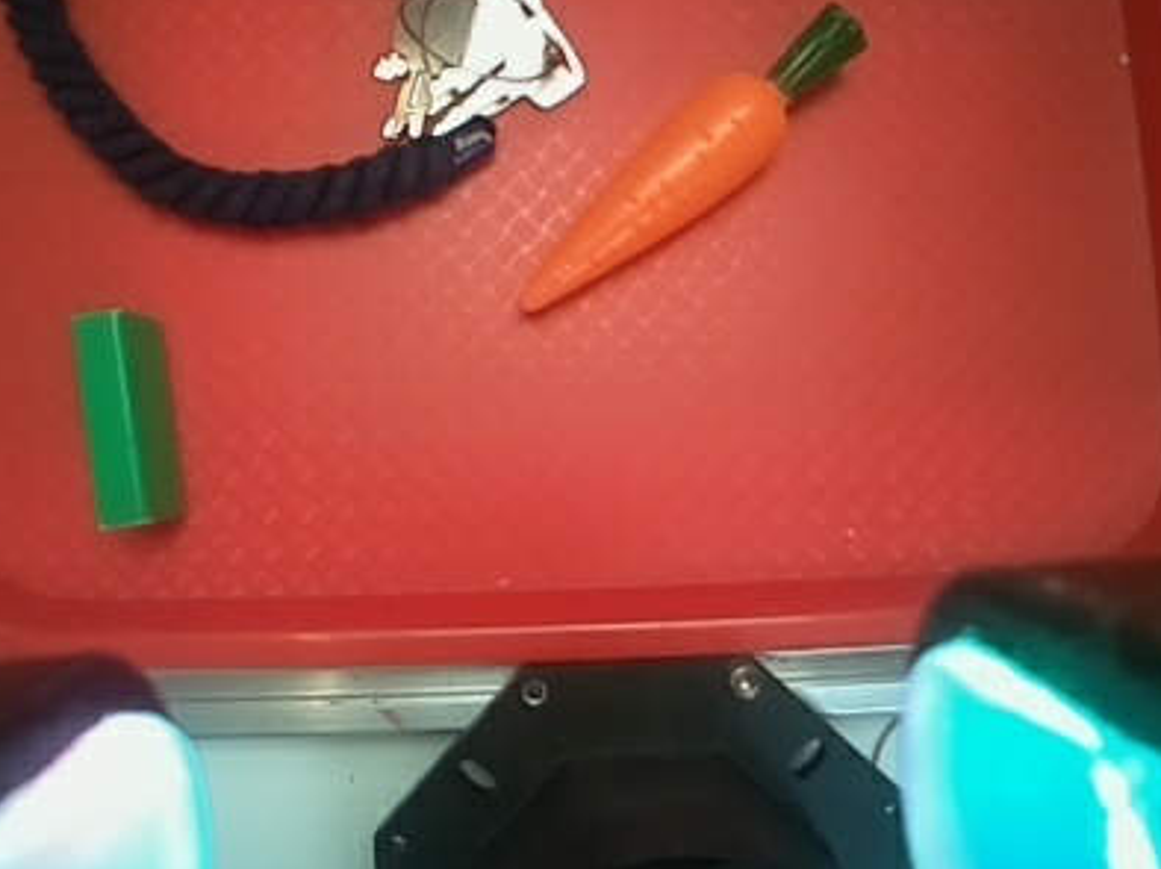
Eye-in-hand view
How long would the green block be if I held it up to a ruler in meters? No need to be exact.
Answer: About 0.06 metres.
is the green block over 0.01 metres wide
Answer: Yes.
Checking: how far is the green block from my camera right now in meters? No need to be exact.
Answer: About 0.27 metres.
